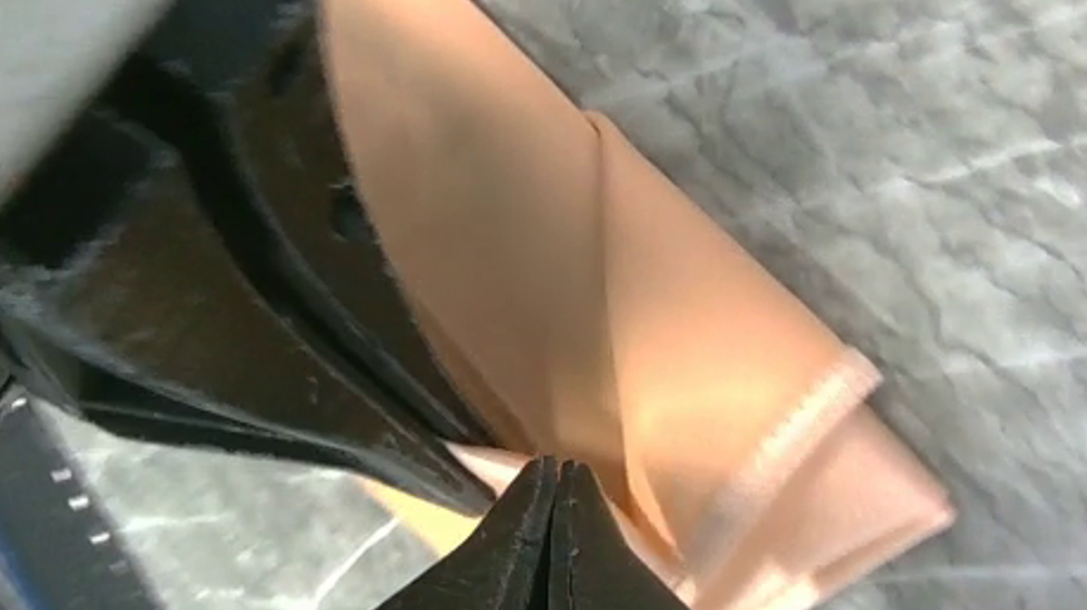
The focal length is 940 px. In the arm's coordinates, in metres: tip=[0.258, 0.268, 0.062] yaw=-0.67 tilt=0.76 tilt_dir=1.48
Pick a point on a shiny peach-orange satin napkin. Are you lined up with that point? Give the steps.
Shiny peach-orange satin napkin: at (611, 333)
Going straight down, the gripper lands at: (613, 447)
Gap right in the picture ≈ -0.004 m
Gap up in the picture ≈ 0.020 m
Picture right, in the arm's axes = (cos(yaw), sin(yaw)) = (cos(-0.67), sin(-0.67)) = (0.784, -0.621)
Picture up, in the arm's axes = (-sin(yaw), cos(yaw)) = (0.621, 0.784)
Move = gap right · picture right + gap up · picture up = -0.004 · (0.784, -0.621) + 0.020 · (0.621, 0.784) = (0.009, 0.018) m
Goal = tip + move = (0.258, 0.268) + (0.009, 0.018) = (0.267, 0.286) m
Distance to move = √(0.009² + 0.018²) = 0.02012 m
Lined up (within 0.02 m)? 0.02012 ≥ 0.02, so no
